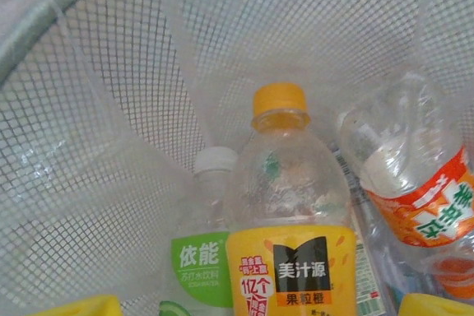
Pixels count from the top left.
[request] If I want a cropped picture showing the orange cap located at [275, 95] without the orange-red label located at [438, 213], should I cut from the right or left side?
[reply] right
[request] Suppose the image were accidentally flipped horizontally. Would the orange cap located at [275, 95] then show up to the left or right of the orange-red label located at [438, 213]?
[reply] right
